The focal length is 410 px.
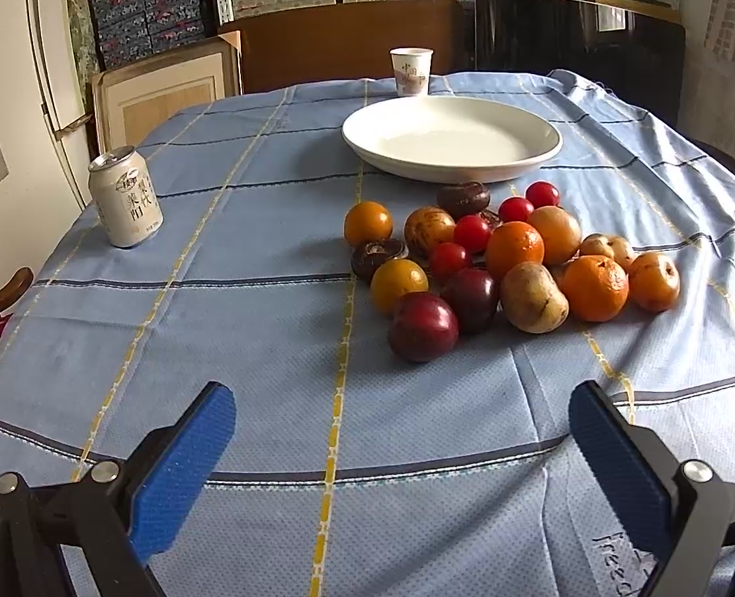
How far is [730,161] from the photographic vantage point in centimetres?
107.5

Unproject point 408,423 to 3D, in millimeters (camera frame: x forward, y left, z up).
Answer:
(203, -20, -65)

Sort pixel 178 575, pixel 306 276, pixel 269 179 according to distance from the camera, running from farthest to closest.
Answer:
pixel 269 179 > pixel 306 276 > pixel 178 575

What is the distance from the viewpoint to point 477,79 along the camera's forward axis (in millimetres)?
706

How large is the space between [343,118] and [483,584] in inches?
23.86

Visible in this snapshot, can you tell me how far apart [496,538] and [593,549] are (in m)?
0.04

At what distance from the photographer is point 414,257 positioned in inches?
12.58

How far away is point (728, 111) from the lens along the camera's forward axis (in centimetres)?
102.9

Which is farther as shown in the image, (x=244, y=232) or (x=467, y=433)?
(x=244, y=232)

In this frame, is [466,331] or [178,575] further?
[466,331]

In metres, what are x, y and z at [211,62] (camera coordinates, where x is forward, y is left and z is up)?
(1.228, 0.591, 0.843)

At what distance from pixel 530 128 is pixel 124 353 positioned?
0.51 m

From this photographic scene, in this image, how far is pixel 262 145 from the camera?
1.729 feet

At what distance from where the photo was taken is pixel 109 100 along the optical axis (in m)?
1.24

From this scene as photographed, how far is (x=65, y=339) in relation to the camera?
274 millimetres

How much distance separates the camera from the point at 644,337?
0.22 meters

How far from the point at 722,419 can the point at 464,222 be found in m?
0.23
